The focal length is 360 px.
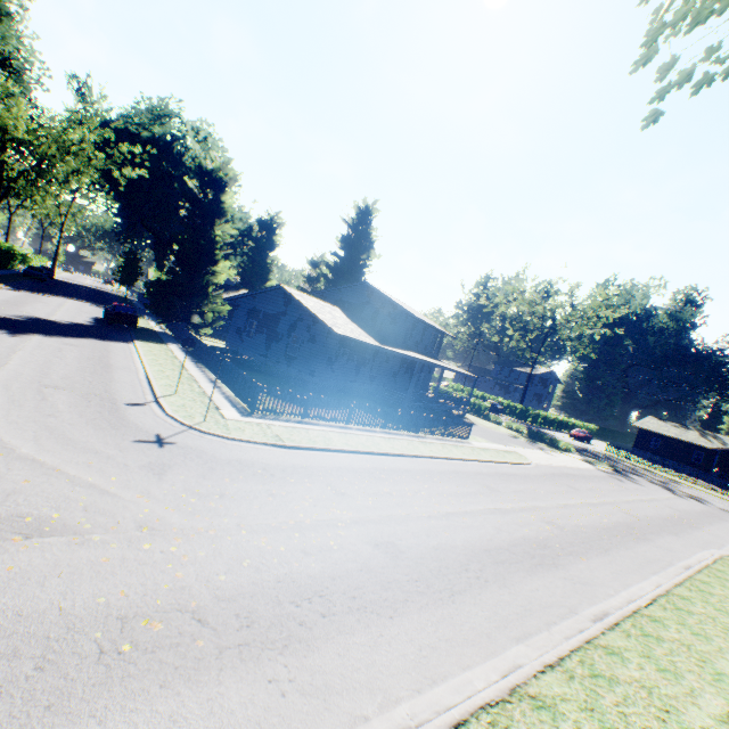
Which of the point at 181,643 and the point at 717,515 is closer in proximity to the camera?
the point at 181,643

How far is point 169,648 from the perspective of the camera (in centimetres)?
435

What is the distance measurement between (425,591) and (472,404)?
1526 inches

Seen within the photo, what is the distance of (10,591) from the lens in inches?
175

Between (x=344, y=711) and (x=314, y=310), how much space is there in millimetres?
23363

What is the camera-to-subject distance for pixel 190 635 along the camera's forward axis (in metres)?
4.60

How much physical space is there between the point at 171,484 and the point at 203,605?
352cm

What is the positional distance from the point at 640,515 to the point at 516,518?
10.7 meters

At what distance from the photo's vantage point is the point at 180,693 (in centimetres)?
391

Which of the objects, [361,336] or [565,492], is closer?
[565,492]

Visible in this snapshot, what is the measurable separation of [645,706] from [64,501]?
9.95 meters

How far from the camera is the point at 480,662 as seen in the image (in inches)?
221

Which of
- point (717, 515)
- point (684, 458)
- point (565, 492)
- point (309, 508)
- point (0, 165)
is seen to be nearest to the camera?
point (309, 508)

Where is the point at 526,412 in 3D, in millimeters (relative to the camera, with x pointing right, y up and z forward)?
(24965, -7446, 56062)

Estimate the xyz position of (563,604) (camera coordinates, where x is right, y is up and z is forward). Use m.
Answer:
(4.34, -5.23, 7.96)

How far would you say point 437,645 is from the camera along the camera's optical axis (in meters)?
5.69

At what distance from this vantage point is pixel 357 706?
4.34 metres

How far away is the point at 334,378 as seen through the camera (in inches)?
1067

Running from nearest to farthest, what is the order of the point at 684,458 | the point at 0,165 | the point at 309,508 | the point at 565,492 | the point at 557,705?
1. the point at 557,705
2. the point at 309,508
3. the point at 565,492
4. the point at 0,165
5. the point at 684,458

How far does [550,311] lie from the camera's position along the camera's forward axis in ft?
173

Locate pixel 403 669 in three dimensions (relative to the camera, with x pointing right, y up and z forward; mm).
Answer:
(546, -4235, 5066)

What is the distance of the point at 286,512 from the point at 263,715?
14.4 feet

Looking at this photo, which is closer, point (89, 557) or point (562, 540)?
point (89, 557)
